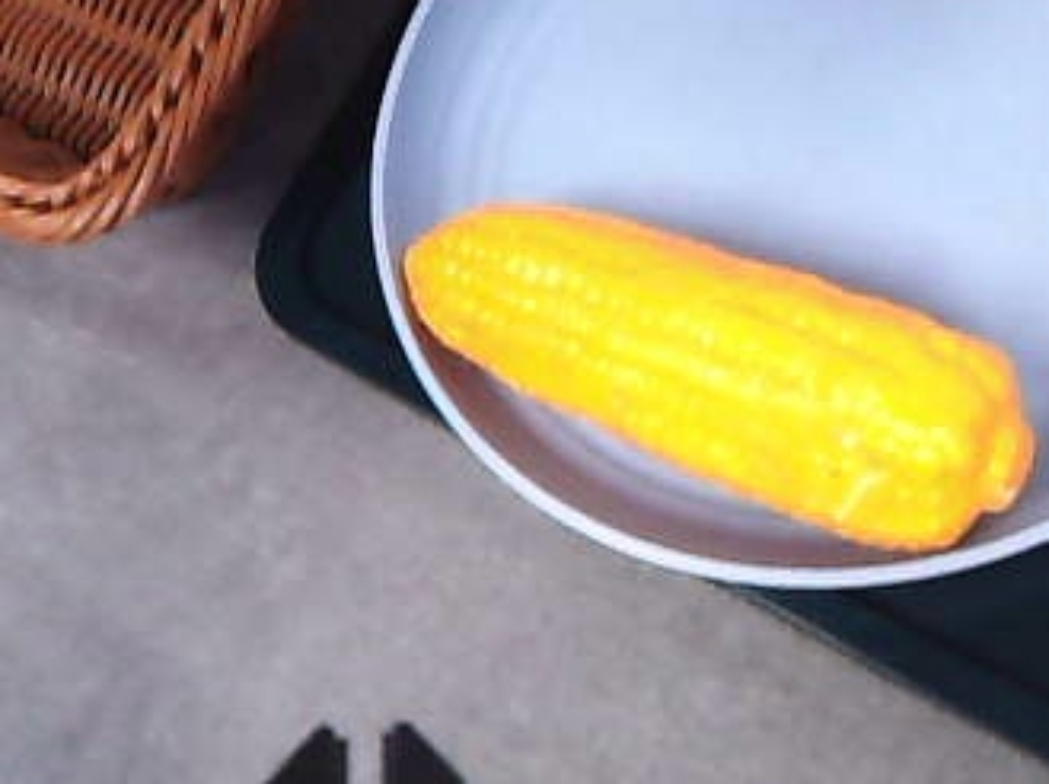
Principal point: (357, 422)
<question>In cm, what is the displacement from the camera's optical center to the corn? Use the axes x right, y down, z forward.</question>
<answer>(7.0, -1.0, 27.9)</answer>
